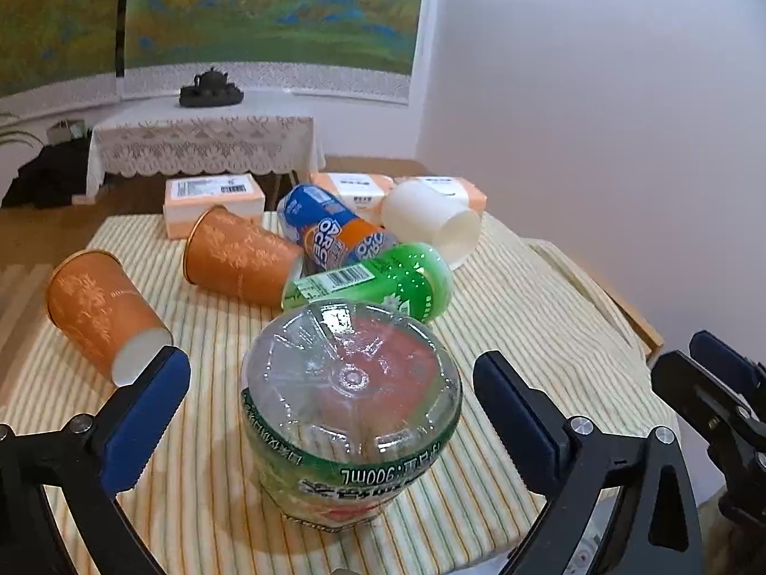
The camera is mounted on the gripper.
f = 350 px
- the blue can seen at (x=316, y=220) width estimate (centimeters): 5.8
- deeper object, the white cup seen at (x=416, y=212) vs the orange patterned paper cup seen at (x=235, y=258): white cup
